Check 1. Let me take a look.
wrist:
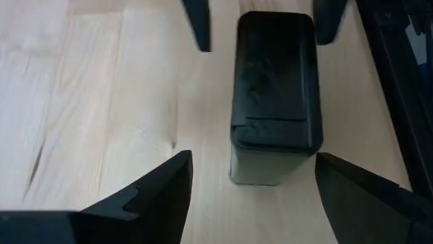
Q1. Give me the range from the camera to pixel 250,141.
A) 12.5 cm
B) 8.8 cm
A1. B)

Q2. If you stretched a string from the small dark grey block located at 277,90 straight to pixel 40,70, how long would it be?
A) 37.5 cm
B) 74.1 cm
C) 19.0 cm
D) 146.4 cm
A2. C)

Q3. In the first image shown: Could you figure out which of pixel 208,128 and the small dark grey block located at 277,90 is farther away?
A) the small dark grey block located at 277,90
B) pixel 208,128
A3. B)

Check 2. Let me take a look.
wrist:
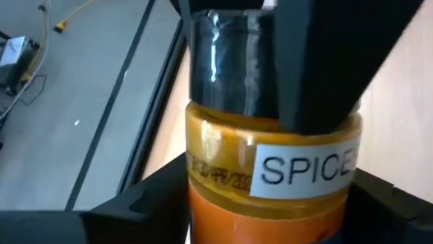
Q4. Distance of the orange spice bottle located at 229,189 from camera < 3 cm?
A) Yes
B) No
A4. B)

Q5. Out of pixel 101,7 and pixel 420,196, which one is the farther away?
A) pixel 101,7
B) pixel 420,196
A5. A)

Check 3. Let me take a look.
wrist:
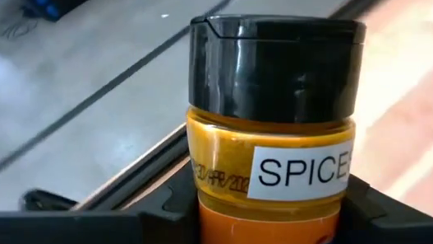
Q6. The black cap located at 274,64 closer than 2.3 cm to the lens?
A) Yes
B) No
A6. B)

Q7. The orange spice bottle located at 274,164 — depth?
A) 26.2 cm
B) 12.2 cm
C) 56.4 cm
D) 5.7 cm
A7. D)

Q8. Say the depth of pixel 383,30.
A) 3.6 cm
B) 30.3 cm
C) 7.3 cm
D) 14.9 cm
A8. B)

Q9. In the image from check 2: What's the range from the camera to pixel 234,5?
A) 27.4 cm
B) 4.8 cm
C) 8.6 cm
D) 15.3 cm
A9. C)

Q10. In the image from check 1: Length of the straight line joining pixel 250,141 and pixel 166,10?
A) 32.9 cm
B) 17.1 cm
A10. B)

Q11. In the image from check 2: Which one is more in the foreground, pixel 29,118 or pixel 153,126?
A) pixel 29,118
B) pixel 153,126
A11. B)

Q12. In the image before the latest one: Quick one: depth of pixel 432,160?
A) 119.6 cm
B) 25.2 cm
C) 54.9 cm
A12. B)

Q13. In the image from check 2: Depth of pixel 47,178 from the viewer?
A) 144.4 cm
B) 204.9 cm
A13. B)

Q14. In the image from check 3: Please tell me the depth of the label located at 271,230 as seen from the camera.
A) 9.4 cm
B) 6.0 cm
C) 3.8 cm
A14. B)

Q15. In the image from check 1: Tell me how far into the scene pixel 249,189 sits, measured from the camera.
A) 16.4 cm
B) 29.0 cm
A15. A)

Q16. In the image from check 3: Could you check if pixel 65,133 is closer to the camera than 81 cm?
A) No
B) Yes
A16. A)

